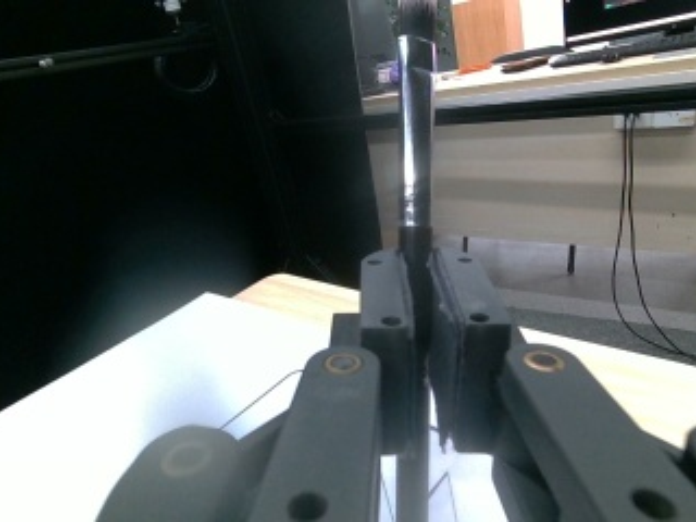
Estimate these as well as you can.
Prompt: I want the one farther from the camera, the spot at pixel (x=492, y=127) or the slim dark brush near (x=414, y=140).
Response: The spot at pixel (x=492, y=127)

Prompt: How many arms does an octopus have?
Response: An octopus has eight arms.

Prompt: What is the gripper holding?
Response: A slim brush with a silver ferrule

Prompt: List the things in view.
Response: Gripper, brush, white paper, table, desk, keyboard, monitor, cables

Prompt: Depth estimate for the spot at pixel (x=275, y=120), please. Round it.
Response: 1.4 m

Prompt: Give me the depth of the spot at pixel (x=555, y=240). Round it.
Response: 1.4 m

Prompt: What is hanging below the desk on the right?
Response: Dark cables are hanging below the desk on the right.

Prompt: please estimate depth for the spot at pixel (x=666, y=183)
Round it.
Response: 1.1 m

